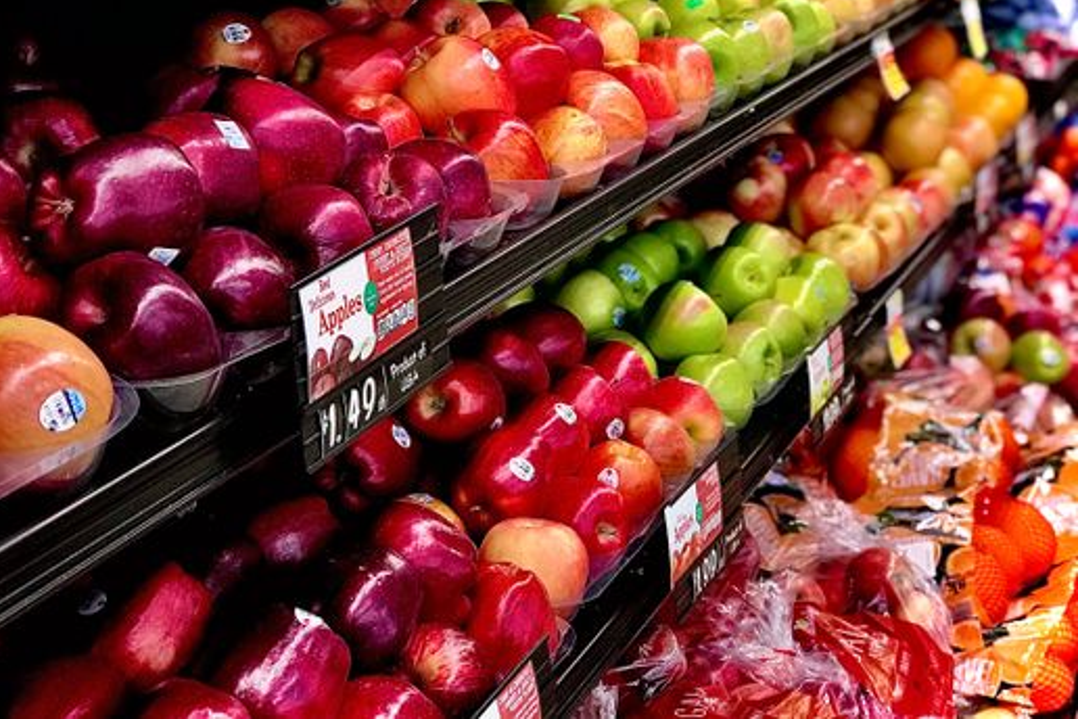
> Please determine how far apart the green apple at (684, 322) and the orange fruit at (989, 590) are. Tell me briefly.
approx 1.4ft
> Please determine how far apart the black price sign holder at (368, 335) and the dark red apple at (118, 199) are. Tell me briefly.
approx 0.5ft
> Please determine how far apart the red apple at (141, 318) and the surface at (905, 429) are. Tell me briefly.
approx 4.1ft
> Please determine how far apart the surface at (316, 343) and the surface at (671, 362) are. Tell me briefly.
approx 2.3ft
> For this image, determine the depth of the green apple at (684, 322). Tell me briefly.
5.8ft or so.
